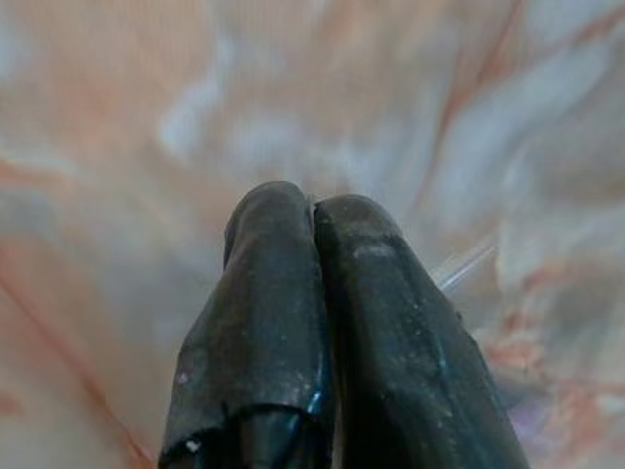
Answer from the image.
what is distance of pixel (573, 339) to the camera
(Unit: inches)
9.7
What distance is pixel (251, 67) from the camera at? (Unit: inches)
5.1
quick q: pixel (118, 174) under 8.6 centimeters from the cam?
no
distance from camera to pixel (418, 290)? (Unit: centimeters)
6.7
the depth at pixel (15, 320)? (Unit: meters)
0.147
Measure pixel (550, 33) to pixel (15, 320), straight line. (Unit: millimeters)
165
